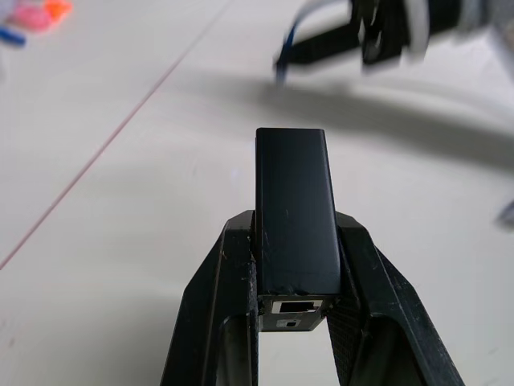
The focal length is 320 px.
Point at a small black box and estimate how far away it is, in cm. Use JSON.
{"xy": [293, 209], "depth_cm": 7.6}
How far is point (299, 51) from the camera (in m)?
0.254
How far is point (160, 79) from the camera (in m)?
0.299
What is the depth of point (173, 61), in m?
0.325
